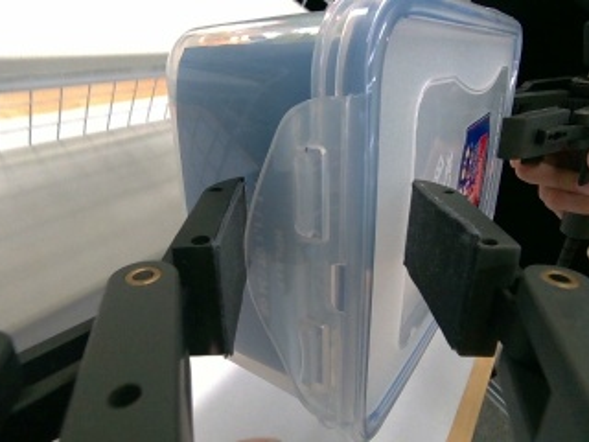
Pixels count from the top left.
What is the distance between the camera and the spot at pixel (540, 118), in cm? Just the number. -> 20.7
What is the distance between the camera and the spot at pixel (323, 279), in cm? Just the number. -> 11.6
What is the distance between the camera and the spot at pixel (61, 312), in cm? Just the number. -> 29.3
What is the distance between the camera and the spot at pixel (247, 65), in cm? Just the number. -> 11.5
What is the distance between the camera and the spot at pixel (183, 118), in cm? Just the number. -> 14.5
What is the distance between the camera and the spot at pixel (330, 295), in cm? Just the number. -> 11.6
